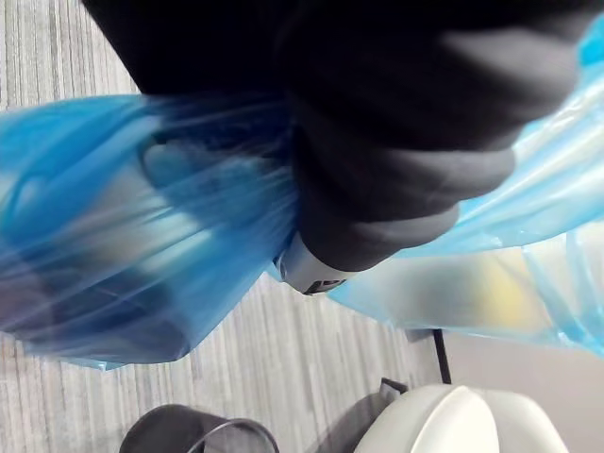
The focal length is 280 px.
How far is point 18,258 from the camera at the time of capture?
85 millimetres

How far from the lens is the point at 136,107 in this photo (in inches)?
3.09

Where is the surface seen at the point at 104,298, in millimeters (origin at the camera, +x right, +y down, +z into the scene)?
(-65, 20, 91)

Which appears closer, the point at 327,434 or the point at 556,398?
the point at 327,434

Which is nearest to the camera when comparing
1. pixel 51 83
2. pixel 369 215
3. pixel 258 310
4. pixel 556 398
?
pixel 369 215

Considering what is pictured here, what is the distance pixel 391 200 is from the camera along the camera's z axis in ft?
0.20

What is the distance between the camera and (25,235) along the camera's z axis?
8.2cm

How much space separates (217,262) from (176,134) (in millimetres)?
42

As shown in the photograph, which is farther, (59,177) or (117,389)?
(117,389)

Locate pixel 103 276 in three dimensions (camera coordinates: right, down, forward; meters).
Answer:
(-0.063, 0.013, 0.088)

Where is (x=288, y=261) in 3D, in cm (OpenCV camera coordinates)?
(-0.8, 1.0, 10.7)

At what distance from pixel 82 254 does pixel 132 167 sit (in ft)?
0.10

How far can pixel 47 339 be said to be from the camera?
0.313ft

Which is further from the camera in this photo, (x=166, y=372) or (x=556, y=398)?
(x=556, y=398)

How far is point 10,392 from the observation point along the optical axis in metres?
0.42

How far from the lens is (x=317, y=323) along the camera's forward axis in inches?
35.97

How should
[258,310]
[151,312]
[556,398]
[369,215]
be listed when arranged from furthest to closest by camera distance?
[556,398] > [258,310] > [151,312] > [369,215]

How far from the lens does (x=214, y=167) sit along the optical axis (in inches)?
3.28

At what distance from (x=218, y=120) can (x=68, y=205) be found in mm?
49

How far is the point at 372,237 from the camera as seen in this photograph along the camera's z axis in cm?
7.4

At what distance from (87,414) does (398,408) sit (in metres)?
0.74

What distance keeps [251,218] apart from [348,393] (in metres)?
1.03

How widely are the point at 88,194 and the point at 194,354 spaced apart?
641mm
